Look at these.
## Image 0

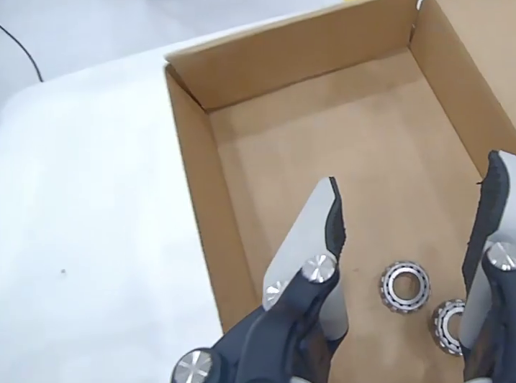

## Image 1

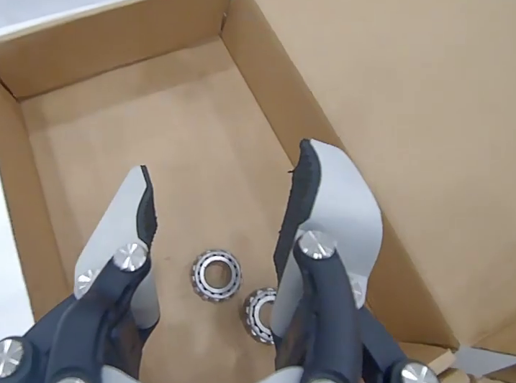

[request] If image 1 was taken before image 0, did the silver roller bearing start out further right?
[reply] no
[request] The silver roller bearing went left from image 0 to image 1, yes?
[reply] yes
